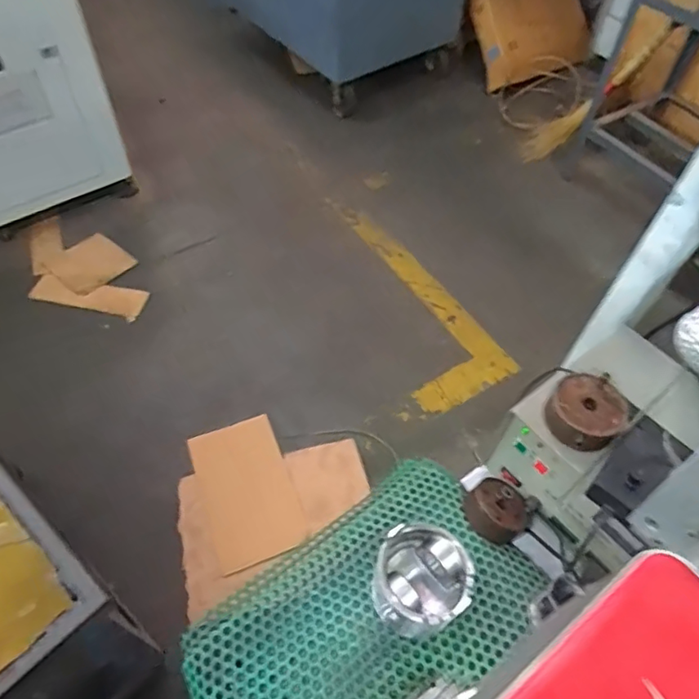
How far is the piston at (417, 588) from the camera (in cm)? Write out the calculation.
Edges: (422, 523), (422, 637)
Physical span ~ 11.6 cm
Span in the image = 637 - 523 = 114 px
Focal length ~ 540 px
Depth = focal length * physical span / span in the image = 540 * 11.6 / 114 = 54.9 cm
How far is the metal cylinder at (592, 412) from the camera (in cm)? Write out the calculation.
Edges: (544, 412), (630, 412)
Physical span ~ 8.8 cm
Span in the image = 630 - 544 = 86 px
Depth = focal length * physical span / span in the image = 540 * 8.8 / 86 = 55.3 cm
